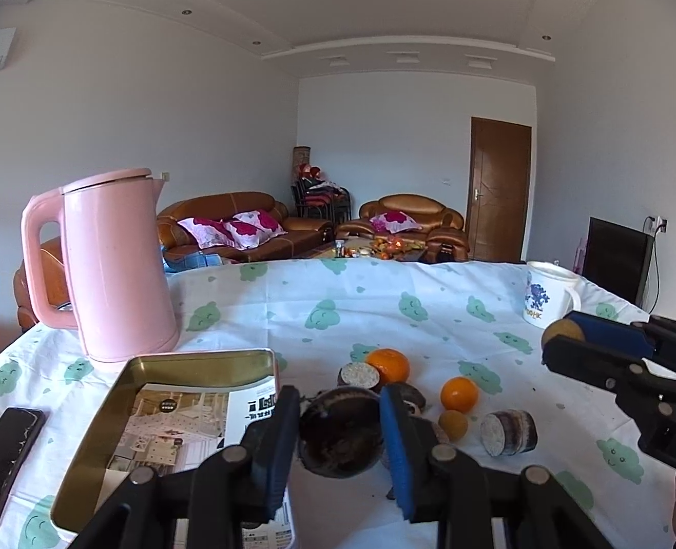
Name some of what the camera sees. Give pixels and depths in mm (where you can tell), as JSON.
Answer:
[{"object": "leaflet", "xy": [179, 426], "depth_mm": 227}, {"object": "pink kettle", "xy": [118, 272], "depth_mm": 288}, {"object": "dark brown round fruit", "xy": [341, 444], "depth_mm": 108}, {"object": "open tin box", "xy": [92, 451], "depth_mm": 147}, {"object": "black phone", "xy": [0, 469]}, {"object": "small yellow fruit", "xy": [452, 424], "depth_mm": 222}]

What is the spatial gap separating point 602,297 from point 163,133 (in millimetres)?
3216

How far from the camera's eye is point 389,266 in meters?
0.529

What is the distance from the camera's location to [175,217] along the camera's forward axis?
2.446 metres

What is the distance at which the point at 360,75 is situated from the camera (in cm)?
405.9

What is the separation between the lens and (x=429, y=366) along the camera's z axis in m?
0.336

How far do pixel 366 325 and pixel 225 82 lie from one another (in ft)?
12.180

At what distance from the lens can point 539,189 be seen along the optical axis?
3496mm

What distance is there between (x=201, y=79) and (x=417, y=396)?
3.608m

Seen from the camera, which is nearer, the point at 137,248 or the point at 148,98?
the point at 137,248

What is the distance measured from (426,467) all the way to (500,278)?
554 mm

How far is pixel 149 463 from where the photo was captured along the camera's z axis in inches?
7.03

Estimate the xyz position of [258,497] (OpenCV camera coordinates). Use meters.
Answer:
(-0.020, 0.053, 0.060)

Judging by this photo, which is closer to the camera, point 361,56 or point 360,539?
point 360,539

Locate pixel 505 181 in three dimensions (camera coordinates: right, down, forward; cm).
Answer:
(230.8, -136.7, 381.6)

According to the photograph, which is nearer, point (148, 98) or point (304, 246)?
point (148, 98)

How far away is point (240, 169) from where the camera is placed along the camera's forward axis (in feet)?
11.607

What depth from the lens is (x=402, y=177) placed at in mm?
4253
